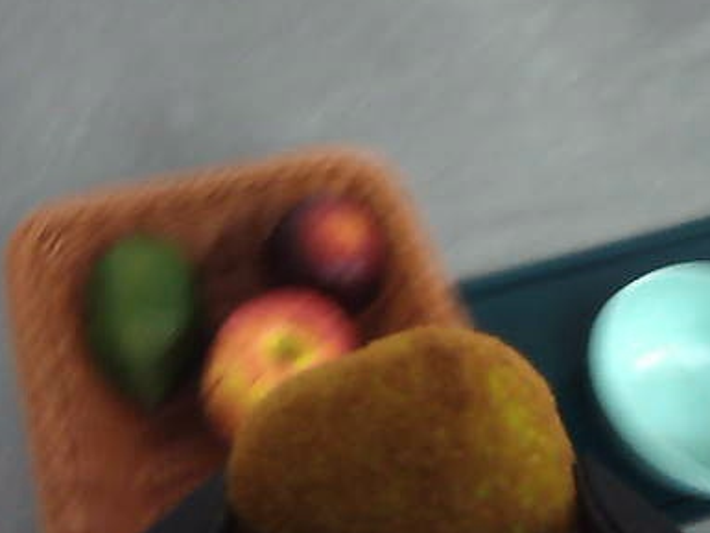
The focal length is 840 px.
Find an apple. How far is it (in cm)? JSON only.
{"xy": [329, 246], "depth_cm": 40.3}
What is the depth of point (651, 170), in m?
0.554
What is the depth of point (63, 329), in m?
0.393
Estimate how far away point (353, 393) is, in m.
0.103
